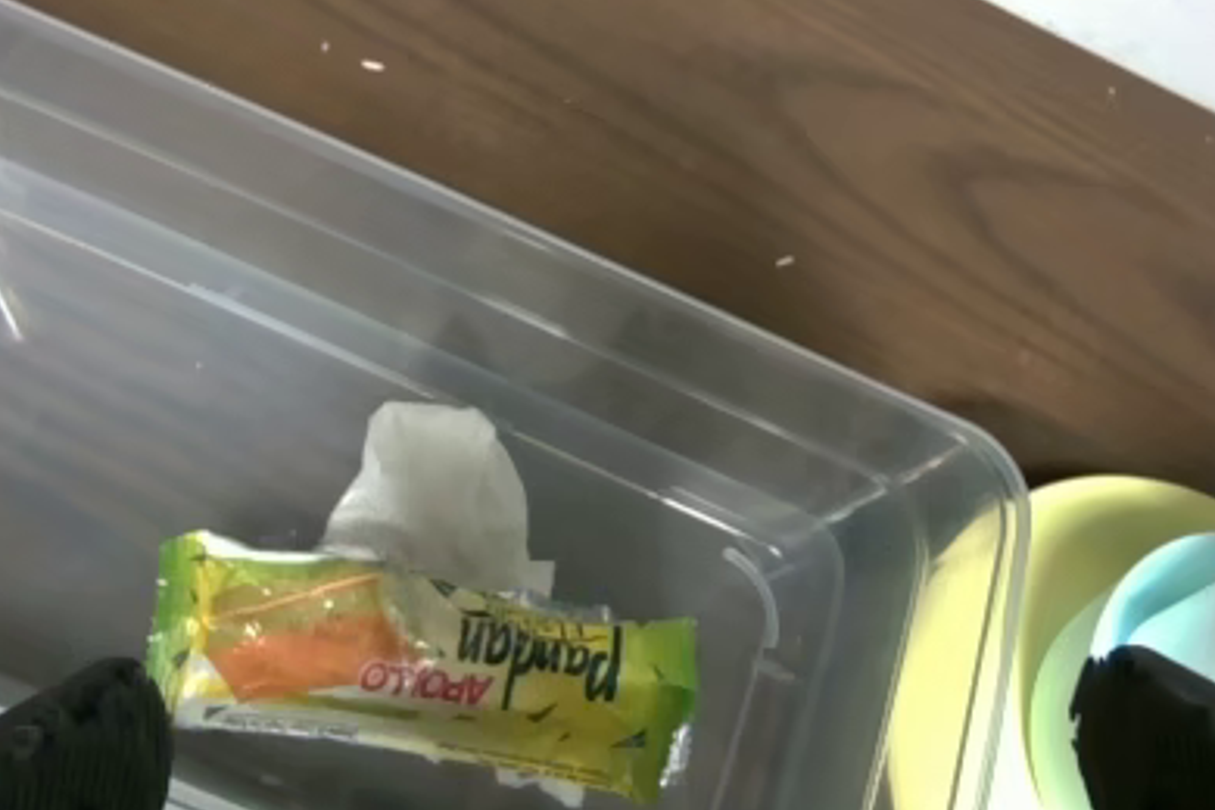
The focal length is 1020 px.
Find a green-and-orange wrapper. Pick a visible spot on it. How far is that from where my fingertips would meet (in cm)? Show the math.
Where the fingertips would meet: pixel (605, 709), depth ≈ 9.5 cm
Green-and-orange wrapper: pixel (328, 646), depth ≈ 24.2 cm
Ahead = object depth - fingertip depth = 24.2 - 9.5 = 14.7 cm
Right of the fingertips ≈ -6.8 cm
Down from the fingertips ≈ 3.7 cm
Distance = √(ahead² + right² + down²) = √(14.7² + (-6.8)² + 3.7²) = 16.6 cm
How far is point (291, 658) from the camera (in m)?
0.24
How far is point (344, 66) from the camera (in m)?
0.36
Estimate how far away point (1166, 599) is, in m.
0.30
